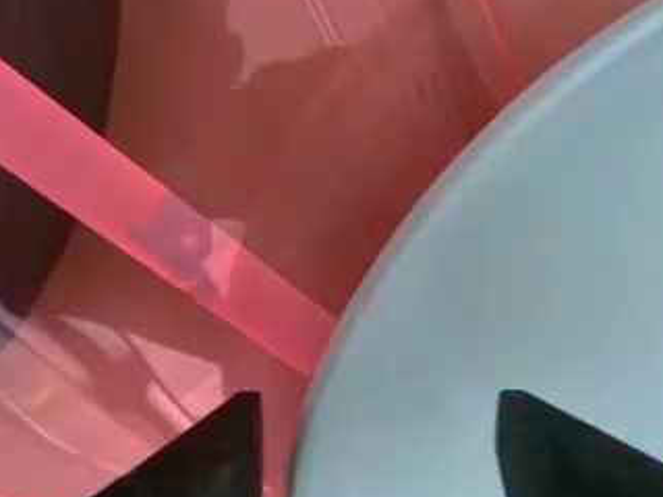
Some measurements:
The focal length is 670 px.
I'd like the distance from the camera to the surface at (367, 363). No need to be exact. 11 cm
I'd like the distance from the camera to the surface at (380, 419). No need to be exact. 12 cm
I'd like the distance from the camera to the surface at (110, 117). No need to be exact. 12 cm
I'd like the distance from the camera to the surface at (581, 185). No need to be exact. 11 cm
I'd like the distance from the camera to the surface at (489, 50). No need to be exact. 12 cm
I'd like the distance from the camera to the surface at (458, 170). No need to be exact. 11 cm
